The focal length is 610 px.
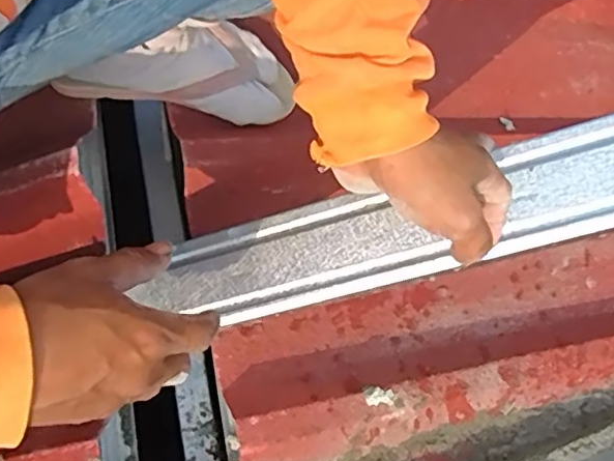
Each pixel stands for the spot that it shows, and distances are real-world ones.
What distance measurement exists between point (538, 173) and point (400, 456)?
0.995 feet

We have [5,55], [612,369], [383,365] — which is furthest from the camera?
[612,369]

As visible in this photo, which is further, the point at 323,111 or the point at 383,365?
the point at 383,365

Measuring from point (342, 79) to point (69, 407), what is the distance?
20.6 centimetres

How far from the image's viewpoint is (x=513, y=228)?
1.342ft

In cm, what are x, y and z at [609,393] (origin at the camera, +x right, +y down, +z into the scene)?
(34.8, 18.6, 67.5)

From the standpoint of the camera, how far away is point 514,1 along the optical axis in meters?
0.84

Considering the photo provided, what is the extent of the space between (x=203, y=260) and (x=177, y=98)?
20.7 centimetres

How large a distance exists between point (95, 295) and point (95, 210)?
0.30 meters

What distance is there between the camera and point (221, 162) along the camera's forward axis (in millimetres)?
589

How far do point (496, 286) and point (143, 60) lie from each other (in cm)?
44.0

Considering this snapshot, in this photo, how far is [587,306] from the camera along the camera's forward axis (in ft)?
2.36

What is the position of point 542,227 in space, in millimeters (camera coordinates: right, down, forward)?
(160, -2, 402)

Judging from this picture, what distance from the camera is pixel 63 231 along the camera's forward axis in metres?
0.60

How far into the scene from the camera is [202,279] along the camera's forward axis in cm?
48.3

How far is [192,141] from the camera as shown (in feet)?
1.94

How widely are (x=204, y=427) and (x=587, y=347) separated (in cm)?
41.4

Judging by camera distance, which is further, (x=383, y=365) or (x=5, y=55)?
(x=383, y=365)

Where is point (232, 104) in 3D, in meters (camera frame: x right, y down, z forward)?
(-0.071, -0.126, 0.622)

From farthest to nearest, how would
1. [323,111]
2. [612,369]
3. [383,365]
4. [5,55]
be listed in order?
[612,369] → [383,365] → [5,55] → [323,111]

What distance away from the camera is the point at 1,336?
0.27 meters

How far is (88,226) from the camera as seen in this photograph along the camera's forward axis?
23.25 inches

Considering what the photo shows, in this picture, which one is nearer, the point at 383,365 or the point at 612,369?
the point at 383,365
